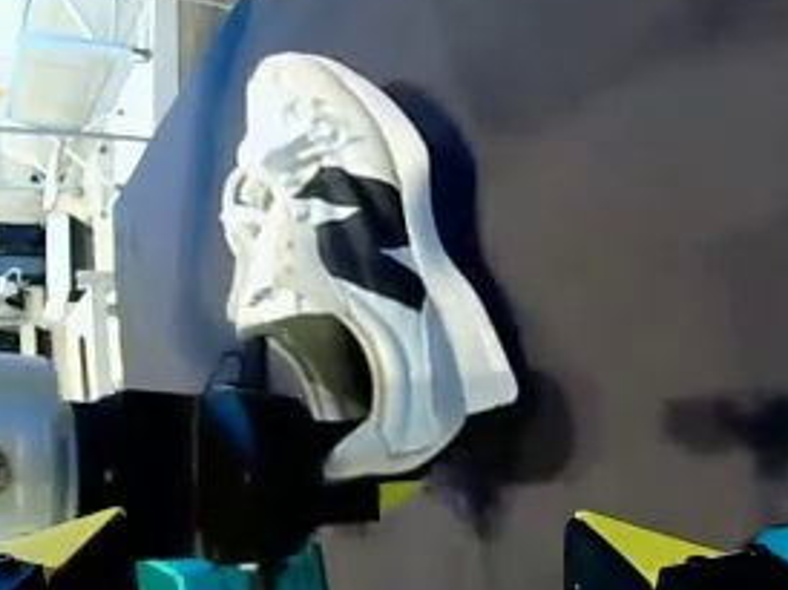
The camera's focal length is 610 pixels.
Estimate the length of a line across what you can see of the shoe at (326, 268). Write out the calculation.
Real size ≈ 13.0 cm
Endpoints: (228, 307), (435, 227)
Size in the image = √((435 − 228)² + (307 − 227)²) = 222 px
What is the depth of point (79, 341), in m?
1.725
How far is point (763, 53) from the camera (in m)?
0.228
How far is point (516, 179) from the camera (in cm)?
36.3
